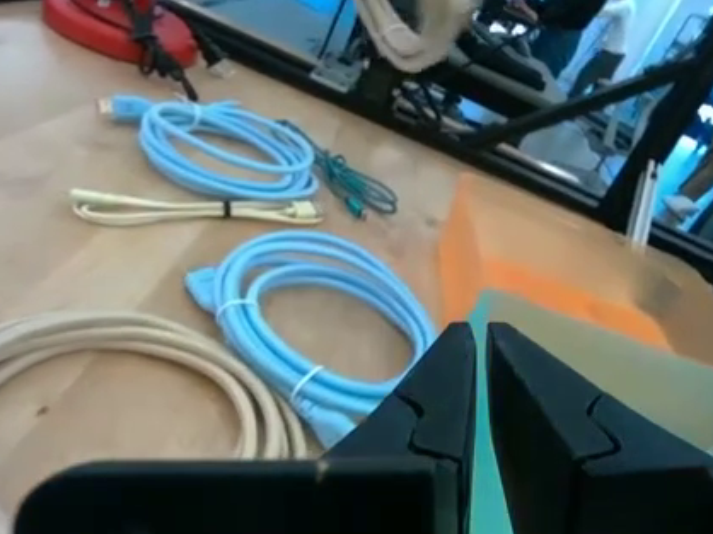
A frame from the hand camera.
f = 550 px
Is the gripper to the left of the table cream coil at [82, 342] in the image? No
